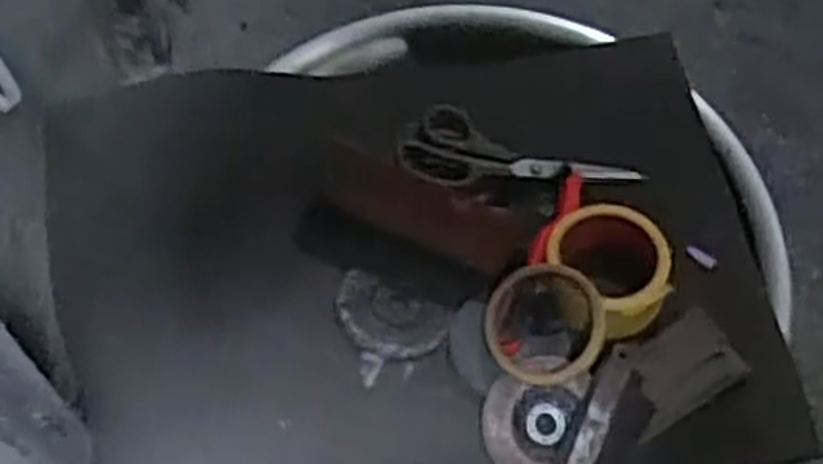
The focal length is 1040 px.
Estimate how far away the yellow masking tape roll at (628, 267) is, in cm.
79.8
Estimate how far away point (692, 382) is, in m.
0.77
